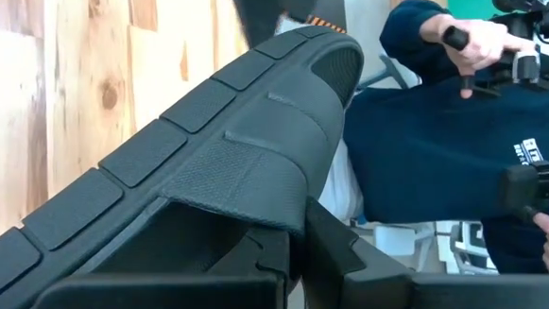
- Check if the point at (23, 52) is closer to camera than the point at (162, 201).
- nope
- I want to know how far the point at (170, 67) is from the camera. I need it in centimeters.
- I'd say 44.2 cm.
- How far is the point at (377, 254) from where the picture was taken? I need it in centimeters.
- The camera is 6.6 cm from the point at (377, 254).
